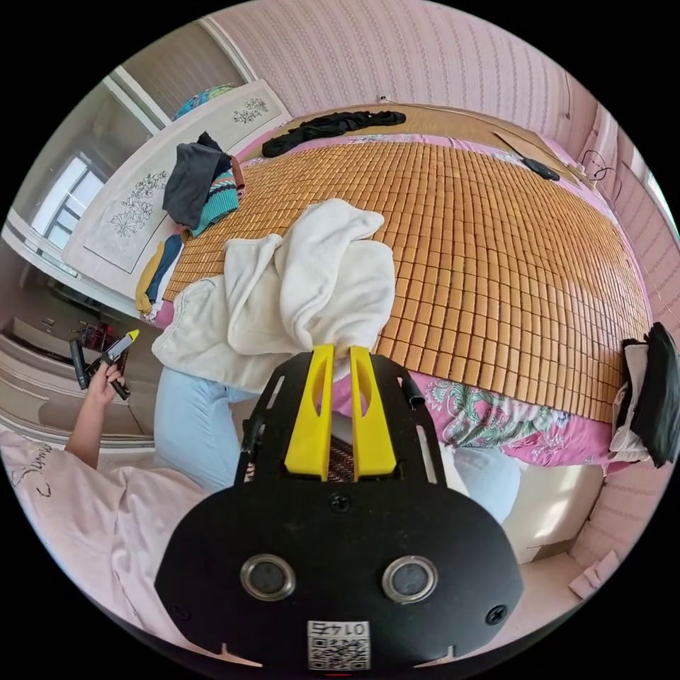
Find the real distance, not the image one, between pixel column 439, row 335 and pixel column 431, row 241.
Answer: 18.7 cm
Pixel column 269, row 222 is how far from the camera?
Answer: 44.2 cm
Along the camera's viewing axis, how much farther is pixel column 483, row 251 than pixel column 382, row 369?
Answer: 18.7 cm
Depth order question: does pixel column 439, row 335 come after pixel column 431, row 241 going away from the camera?
Answer: No
How far from pixel column 433, row 410 is pixel column 269, row 222?
Answer: 55.4 cm
Estimate the camera's range to pixel column 272, row 513.
Answer: 4.0 cm
